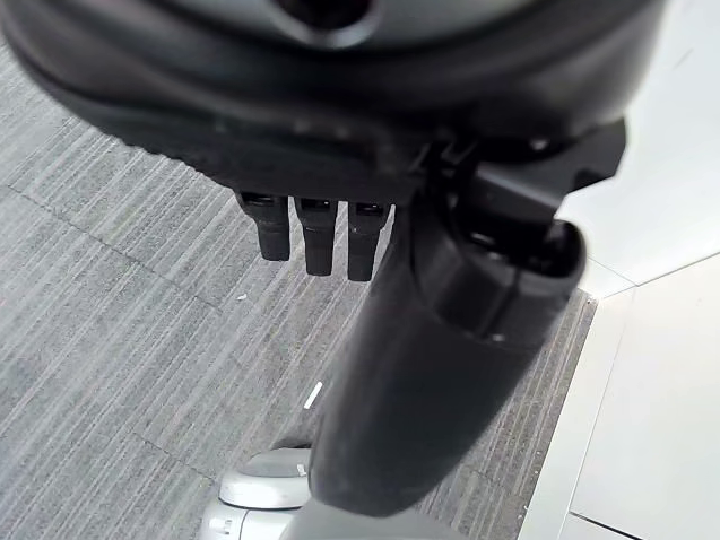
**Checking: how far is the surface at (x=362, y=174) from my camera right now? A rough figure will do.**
about 0.06 m

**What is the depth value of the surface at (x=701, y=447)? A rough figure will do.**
about 0.36 m

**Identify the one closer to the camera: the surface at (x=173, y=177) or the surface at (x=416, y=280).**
the surface at (x=416, y=280)

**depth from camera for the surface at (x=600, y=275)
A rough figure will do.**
about 0.68 m

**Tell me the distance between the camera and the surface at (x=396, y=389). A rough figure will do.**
about 0.06 m

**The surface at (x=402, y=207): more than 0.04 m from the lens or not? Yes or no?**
yes

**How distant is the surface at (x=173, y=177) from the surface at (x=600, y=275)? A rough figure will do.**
about 0.90 m

